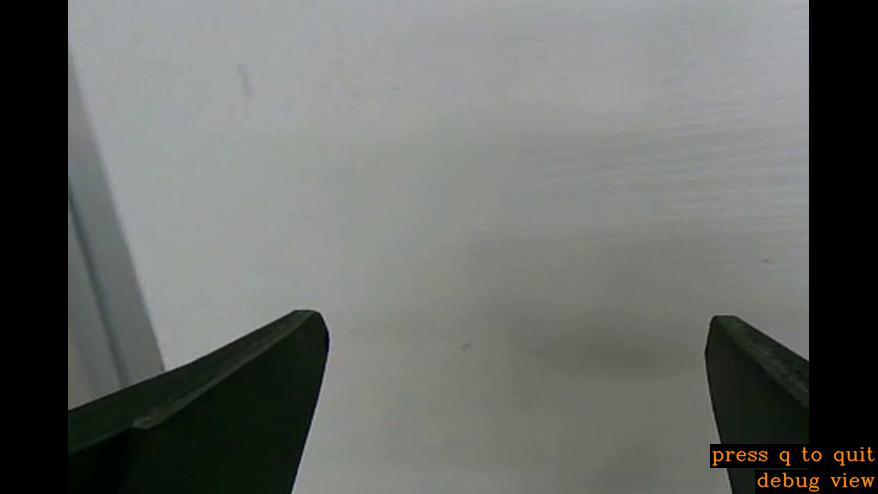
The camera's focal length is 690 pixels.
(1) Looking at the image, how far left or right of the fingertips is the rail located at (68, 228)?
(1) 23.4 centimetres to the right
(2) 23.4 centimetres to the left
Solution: (2) 23.4 centimetres to the left
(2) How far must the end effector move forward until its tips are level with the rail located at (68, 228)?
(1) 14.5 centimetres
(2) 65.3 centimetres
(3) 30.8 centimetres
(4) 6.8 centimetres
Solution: (1) 14.5 centimetres
